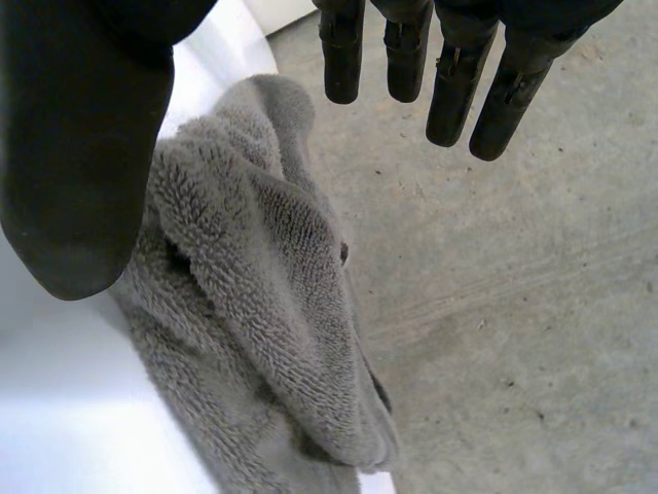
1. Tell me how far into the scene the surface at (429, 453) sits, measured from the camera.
0.432 m.
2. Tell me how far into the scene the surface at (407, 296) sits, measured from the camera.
0.499 m.
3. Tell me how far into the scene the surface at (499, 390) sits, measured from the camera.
0.431 m.
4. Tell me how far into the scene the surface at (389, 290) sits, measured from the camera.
0.510 m.
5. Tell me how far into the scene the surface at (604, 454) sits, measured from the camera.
0.382 m.
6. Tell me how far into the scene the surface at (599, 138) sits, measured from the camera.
0.484 m.
